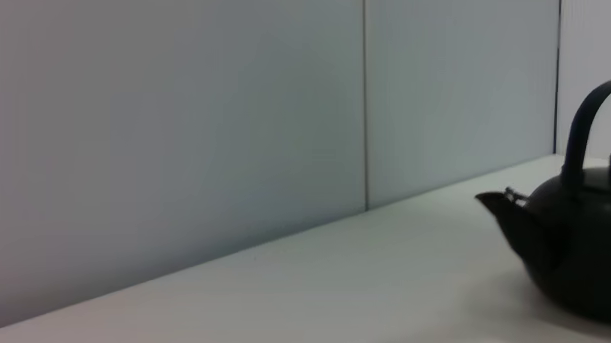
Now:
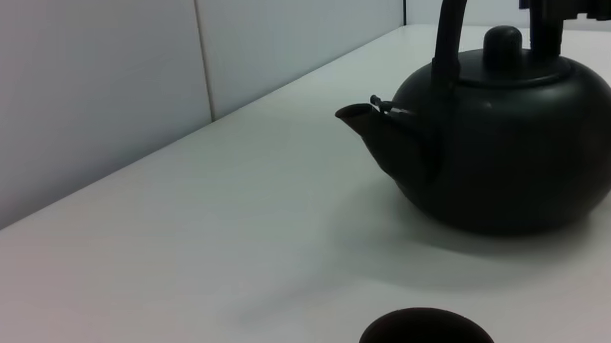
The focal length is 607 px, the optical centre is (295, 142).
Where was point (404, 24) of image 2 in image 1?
[553, 153]
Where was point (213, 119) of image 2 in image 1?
[367, 209]
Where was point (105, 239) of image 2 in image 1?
[277, 282]
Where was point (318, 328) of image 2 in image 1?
out of view
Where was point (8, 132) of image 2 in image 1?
[217, 192]
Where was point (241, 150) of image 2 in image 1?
[389, 235]
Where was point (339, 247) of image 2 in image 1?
[469, 315]
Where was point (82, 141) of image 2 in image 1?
[265, 208]
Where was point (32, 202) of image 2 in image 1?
[223, 250]
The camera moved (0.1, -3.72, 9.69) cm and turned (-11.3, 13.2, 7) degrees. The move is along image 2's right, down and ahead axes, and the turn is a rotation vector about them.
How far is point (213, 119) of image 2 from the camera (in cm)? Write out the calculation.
Match in image 1: (367, 209)
Lens distortion: small
Corrected for the turn = (367, 209) rotated by (11.3, -13.2, -7) degrees = (227, 88)
Disparity in y = 88 − 119 = -31 px
Pixels from centre = 88 − 142 = -54 px
Depth = (focal length × move down − pixels from centre × move ahead) / disparity = (607 × (-3.72) − (-54) × 9.69) / (-31) = (-2258.04 − (-523.26)) / (-31) = -1734.78 / (-31) = 56.0 cm
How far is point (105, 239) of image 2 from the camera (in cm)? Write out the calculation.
Match in image 1: (277, 282)
Lens distortion: small
Corrected for the turn = (277, 282) rotated by (11.3, -13.2, -7) degrees = (146, 172)
Disparity in y = 172 − 239 = -67 px
Pixels from centre = 172 − 142 = 30 px
Depth = (focal length × move down − pixels from centre × move ahead) / disparity = (607 × (-3.72) − 30 × 9.69) / (-67) = (-2258.04 − 290.7) / (-67) = -2548.74 / (-67) = 38.0 cm
